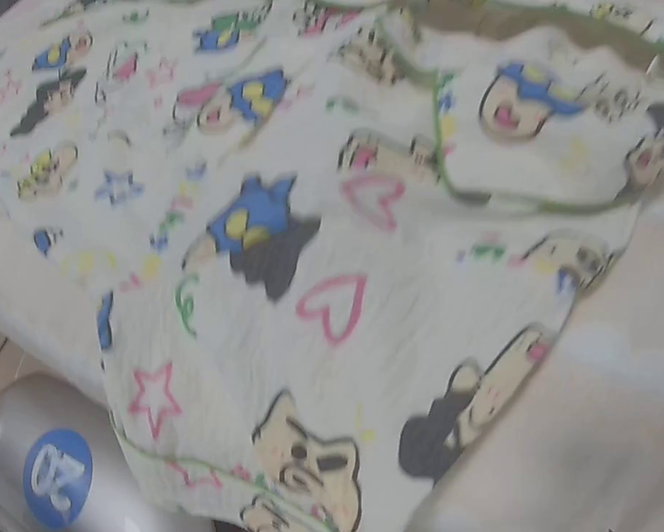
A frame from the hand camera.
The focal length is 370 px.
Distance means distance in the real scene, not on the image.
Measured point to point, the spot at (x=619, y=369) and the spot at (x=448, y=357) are 65 mm apart.
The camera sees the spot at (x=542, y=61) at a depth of 161 mm.
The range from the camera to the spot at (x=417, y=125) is 149 mm.
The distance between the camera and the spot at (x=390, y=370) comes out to 114 mm.
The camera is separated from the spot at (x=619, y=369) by 103 mm.
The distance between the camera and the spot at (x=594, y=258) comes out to 116 mm.
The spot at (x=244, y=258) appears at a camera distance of 141 mm.
